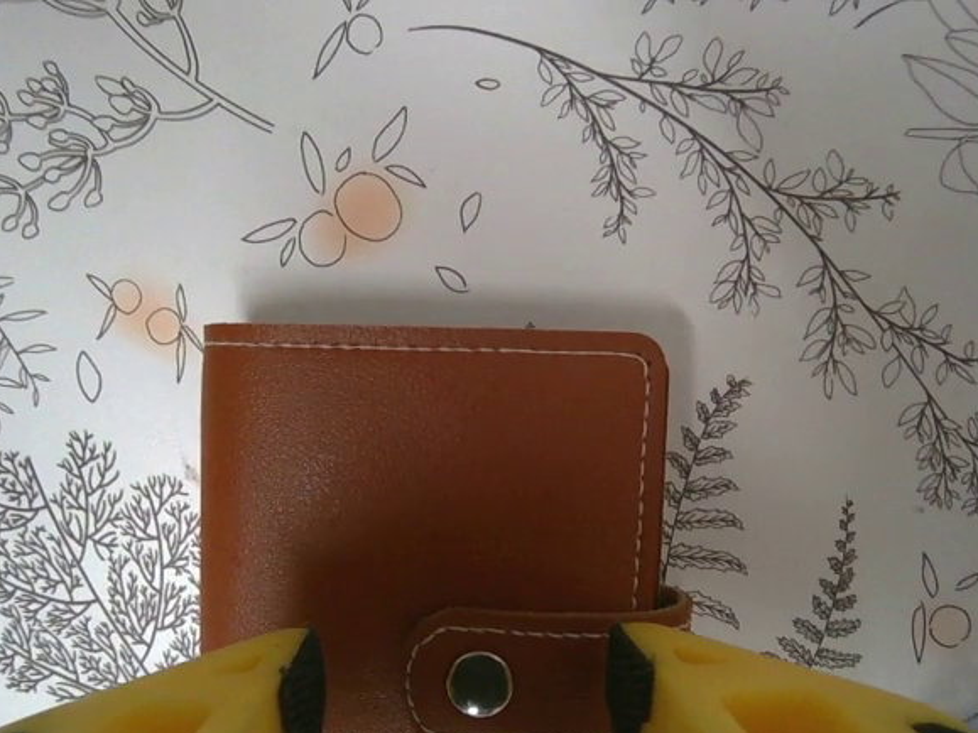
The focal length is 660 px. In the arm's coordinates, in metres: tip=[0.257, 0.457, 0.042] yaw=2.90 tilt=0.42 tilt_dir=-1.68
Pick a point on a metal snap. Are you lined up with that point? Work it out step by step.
Metal snap: pixel (478, 679)
Going straight down, the gripper lands at: (468, 651)
Error right in the picture ≈ 0.002 m
Error up in the picture ≈ -0.004 m
Picture right, in the arm's axes = (cos(yaw), sin(yaw)) = (cos(2.90), sin(2.90)) = (-0.971, 0.239)
Picture up, in the arm's axes = (-sin(yaw), cos(yaw)) = (-0.239, -0.971)
Move = error right · picture right + error up · picture up = 0.002 · (-0.971, 0.239) + (-0.004) · (-0.239, -0.971) = (-0.001, 0.004) m
Goal = tip + move = (0.257, 0.457) + (-0.001, 0.004) = (0.256, 0.461) m
Distance to move = √((-0.001)² + 0.004²) = 0.004 m
Lined up (within 0.02 m)? 0.004 < 0.02, so yes
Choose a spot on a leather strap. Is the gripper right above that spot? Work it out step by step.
Leather strap: pixel (553, 657)
Going straight down, the gripper lands at: (468, 651)
Error right in the picture ≈ 0.013 m
Error up in the picture ≈ -0.001 m
Picture right, in the arm's axes = (cos(yaw), sin(yaw)) = (cos(2.90), sin(2.90)) = (-0.971, 0.239)
Picture up, in the arm's axes = (-sin(yaw), cos(yaw)) = (-0.239, -0.971)
Move = error right · picture right + error up · picture up = 0.013 · (-0.971, 0.239) + (-0.001) · (-0.239, -0.971) = (-0.012, 0.004) m
Goal = tip + move = (0.257, 0.457) + (-0.012, 0.004) = (0.245, 0.461) m
Distance to move = √((-0.012)² + 0.004²) = 0.013 m
Lined up (within 0.02 m)? 0.013 < 0.02, so yes
